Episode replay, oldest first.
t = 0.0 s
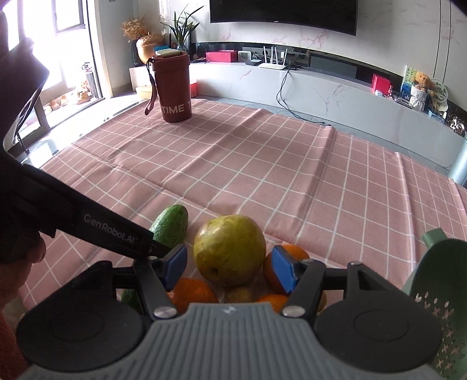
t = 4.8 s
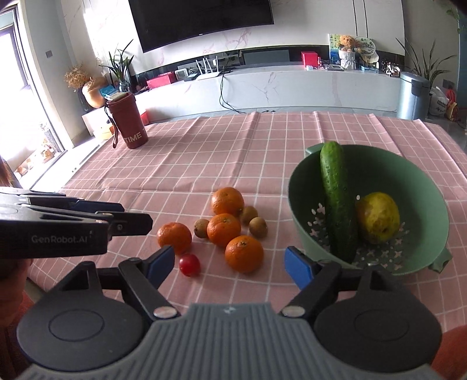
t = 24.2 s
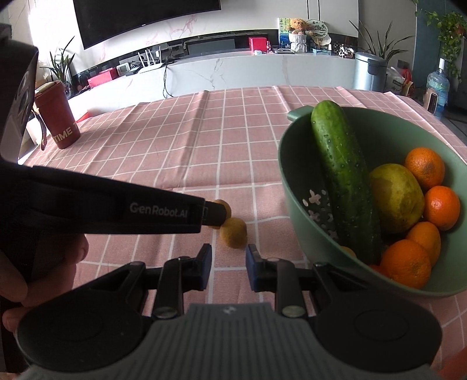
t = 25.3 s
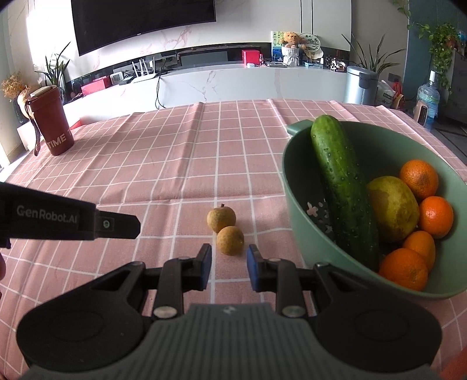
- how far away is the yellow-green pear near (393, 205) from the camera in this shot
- 142 mm
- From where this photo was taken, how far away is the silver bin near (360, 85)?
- 1140 mm
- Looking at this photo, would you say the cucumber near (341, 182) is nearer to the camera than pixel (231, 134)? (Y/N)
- Y
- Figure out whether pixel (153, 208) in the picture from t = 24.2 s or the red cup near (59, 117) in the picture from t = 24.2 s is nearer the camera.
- pixel (153, 208) in the picture from t = 24.2 s
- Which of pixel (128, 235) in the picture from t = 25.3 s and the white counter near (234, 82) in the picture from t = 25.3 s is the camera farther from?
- the white counter near (234, 82) in the picture from t = 25.3 s
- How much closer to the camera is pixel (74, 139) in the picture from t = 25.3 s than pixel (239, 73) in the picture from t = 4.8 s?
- 1075 mm
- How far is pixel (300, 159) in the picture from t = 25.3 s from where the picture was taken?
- 177 mm
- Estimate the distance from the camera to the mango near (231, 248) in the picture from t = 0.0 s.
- 165 mm
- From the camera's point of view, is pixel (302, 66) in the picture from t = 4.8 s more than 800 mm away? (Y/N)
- Y
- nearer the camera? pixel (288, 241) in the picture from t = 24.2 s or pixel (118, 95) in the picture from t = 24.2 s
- pixel (288, 241) in the picture from t = 24.2 s
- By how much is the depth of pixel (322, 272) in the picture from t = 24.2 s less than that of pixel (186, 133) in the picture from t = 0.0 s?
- 340 mm
